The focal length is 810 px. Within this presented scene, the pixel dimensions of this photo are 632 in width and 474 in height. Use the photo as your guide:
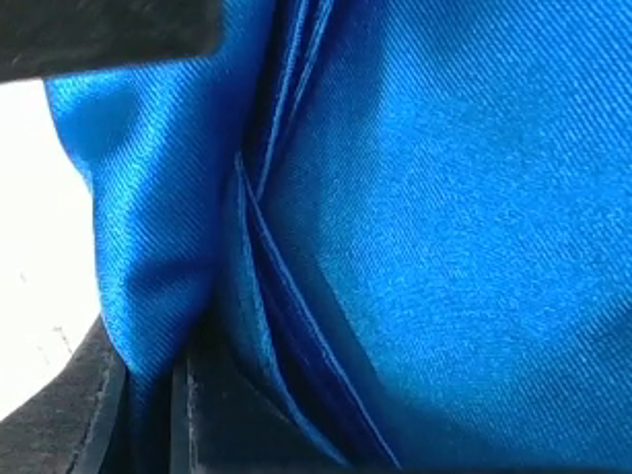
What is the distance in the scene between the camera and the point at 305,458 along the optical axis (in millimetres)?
83

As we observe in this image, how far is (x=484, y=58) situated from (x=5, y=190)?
0.558 feet

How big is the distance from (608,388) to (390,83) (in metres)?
0.043

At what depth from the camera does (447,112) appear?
0.098 m

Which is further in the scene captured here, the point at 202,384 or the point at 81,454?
the point at 202,384

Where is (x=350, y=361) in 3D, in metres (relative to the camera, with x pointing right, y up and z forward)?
(0.005, -0.018, 0.118)

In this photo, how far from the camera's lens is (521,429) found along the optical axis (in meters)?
0.101

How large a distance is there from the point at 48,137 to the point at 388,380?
0.380 ft

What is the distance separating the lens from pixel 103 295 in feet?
0.360

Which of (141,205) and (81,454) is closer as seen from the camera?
(81,454)

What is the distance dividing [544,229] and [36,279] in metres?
0.164

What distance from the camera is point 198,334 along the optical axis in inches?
4.80

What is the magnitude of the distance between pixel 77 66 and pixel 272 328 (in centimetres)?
5.8

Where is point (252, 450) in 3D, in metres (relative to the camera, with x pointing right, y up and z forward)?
(-0.007, -0.021, 0.081)

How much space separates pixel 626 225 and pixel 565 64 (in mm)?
17

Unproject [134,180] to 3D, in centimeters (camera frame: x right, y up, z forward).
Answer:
(-2.4, 0.7, 10.3)

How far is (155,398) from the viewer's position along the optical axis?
0.114 metres

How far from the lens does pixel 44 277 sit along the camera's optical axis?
8.41 inches

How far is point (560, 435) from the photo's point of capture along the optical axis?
0.097 metres

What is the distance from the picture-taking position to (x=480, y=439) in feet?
0.347
